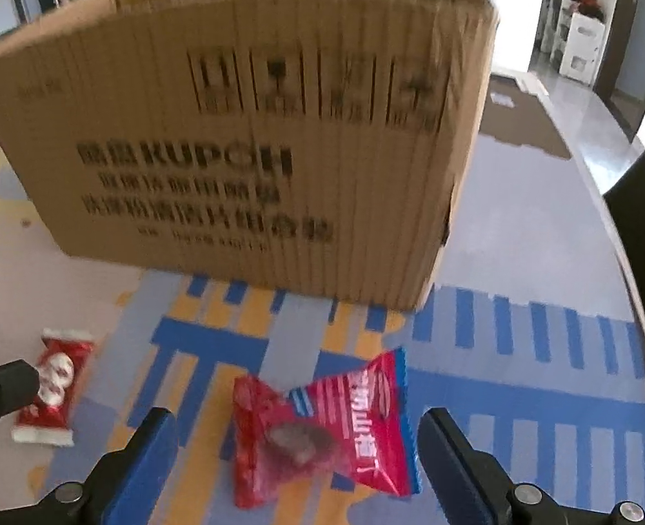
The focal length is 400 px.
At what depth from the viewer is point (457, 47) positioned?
96 millimetres

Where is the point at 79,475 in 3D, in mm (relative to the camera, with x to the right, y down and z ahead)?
(-114, 97, 140)

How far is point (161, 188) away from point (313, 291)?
0.300ft

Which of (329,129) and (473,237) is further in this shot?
(473,237)

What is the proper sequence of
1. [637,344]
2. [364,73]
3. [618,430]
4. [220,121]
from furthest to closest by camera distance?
[637,344] > [618,430] > [220,121] > [364,73]

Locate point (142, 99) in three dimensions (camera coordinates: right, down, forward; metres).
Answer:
(-0.065, -0.062, 0.128)

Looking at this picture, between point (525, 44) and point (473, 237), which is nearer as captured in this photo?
point (473, 237)

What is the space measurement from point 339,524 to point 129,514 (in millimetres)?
100

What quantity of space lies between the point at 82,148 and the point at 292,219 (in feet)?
0.34

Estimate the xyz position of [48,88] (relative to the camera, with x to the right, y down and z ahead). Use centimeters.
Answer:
(-11.3, -7.7, 12.6)

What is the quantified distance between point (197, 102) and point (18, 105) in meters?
0.10

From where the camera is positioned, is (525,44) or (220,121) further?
(525,44)

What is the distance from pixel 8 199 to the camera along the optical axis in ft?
0.95

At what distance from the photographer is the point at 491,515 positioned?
0.06 m

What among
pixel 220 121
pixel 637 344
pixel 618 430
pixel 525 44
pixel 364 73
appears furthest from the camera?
pixel 525 44

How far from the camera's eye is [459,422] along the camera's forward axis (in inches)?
6.44

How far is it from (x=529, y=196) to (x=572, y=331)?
0.395ft

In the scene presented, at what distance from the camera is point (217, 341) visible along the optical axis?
192 millimetres

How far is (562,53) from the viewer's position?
2.56 m

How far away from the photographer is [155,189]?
0.545 feet

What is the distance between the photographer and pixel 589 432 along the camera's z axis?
15.4 cm

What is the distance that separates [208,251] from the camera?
195 millimetres

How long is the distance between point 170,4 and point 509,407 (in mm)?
213
